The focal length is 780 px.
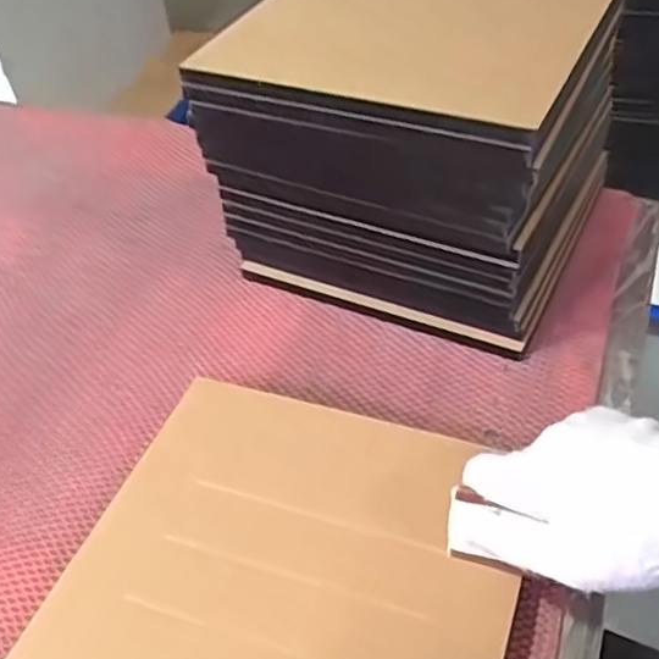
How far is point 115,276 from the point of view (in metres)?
0.67

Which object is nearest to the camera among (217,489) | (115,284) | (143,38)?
(217,489)

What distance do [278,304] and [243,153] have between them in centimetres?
13.1

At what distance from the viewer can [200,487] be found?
479mm

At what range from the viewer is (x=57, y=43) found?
1712 mm

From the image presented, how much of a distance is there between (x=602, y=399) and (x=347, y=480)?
19.8 cm

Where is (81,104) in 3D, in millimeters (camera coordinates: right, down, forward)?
(-570, -517, 1805)

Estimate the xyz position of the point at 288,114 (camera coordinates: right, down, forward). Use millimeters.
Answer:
(-26, -138, 499)

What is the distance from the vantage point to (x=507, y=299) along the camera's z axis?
0.53 meters

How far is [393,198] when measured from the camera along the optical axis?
1.719 feet

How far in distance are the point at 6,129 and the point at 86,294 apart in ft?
0.96

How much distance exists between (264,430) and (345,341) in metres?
0.13

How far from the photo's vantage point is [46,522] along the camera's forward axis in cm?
50.3

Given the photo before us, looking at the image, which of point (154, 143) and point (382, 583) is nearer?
point (382, 583)

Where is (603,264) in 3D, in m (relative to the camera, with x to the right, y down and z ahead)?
(0.219, -0.052, 0.613)

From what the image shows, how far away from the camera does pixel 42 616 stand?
16.82 inches

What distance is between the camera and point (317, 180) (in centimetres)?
54.4

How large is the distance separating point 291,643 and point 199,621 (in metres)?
0.05

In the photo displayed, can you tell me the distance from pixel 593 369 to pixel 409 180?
0.19 meters

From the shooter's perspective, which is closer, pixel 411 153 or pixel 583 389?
pixel 411 153

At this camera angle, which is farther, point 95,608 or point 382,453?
point 382,453

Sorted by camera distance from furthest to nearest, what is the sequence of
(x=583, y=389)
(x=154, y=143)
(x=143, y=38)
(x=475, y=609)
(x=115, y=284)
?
(x=143, y=38) → (x=154, y=143) → (x=115, y=284) → (x=583, y=389) → (x=475, y=609)

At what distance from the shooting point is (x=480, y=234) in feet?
1.68
